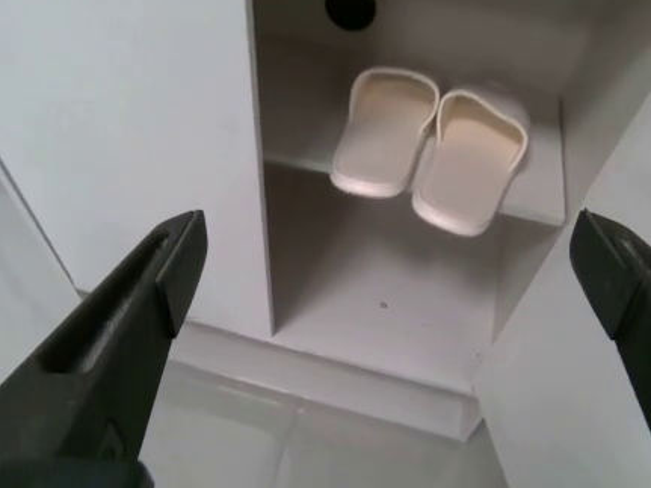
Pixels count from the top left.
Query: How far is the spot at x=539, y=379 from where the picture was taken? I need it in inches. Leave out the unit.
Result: 16.0
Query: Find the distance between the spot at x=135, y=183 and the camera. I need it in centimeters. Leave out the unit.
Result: 44.1
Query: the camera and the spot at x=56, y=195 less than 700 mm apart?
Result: yes
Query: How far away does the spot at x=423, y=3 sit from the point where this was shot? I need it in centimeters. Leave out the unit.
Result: 53.6
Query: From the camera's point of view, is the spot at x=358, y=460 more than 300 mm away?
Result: yes
